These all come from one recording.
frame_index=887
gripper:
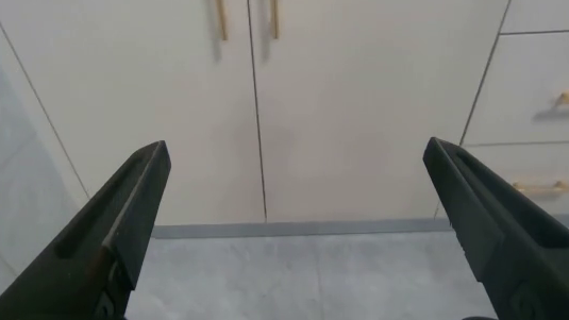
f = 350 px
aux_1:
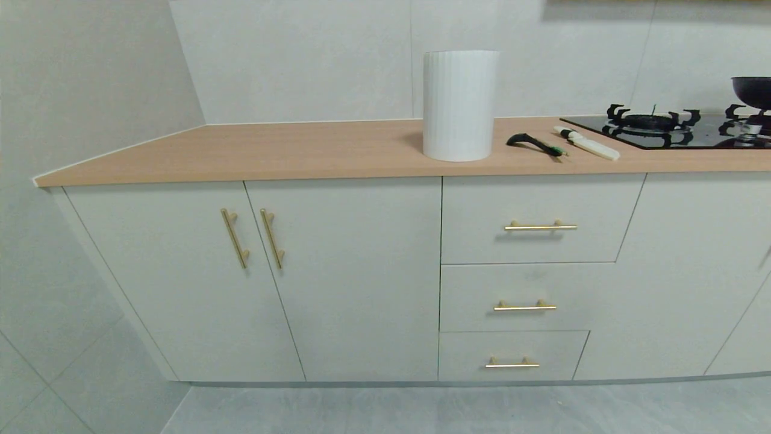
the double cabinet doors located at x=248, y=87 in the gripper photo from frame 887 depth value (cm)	62
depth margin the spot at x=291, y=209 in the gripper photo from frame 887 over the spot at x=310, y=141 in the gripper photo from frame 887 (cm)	11
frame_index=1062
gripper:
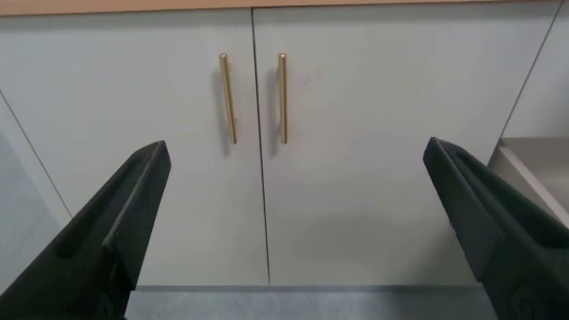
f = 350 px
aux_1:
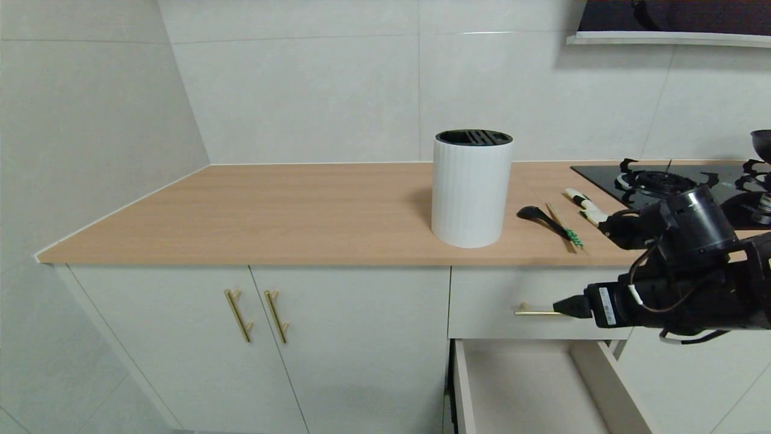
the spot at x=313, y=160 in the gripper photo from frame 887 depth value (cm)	72
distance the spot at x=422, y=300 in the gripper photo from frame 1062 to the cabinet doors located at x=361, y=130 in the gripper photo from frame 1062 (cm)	61
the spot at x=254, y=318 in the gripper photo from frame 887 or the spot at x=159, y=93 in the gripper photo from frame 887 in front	spot at x=159, y=93 in the gripper photo from frame 887
